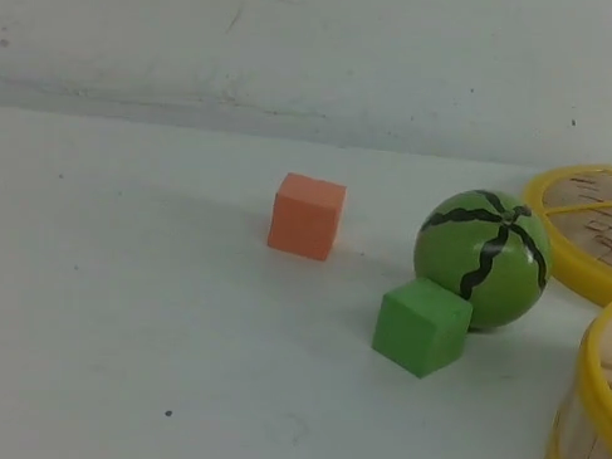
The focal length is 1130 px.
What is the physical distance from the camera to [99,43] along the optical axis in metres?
0.804

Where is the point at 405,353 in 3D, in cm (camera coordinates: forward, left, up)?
(57.4, -5.0, -6.3)

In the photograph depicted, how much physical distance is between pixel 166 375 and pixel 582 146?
0.484 metres

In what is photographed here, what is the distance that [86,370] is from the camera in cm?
52.8

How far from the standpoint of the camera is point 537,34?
2.772 feet

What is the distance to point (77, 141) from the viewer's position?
750mm

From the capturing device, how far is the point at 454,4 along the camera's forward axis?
823 mm

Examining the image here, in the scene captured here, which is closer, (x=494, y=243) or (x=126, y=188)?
(x=494, y=243)

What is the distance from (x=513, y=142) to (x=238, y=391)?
43.2 cm

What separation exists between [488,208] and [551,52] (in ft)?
0.968

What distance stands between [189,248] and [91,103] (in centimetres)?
21.9

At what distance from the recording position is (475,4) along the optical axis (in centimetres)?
82.6

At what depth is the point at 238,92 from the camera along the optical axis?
835 millimetres

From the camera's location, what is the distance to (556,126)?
2.911ft

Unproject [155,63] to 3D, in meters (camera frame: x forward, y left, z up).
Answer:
(0.817, 0.103, 0.115)

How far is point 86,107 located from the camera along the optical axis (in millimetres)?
825

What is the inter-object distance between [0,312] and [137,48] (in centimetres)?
30.1

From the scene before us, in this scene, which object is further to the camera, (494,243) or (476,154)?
(476,154)

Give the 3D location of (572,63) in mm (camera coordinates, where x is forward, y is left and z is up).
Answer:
(861, -204, 128)

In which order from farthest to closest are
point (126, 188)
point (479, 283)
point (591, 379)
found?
point (126, 188) > point (479, 283) > point (591, 379)

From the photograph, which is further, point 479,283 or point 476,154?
point 476,154

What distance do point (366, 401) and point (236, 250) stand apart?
149 millimetres

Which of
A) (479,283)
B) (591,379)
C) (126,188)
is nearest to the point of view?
(591,379)
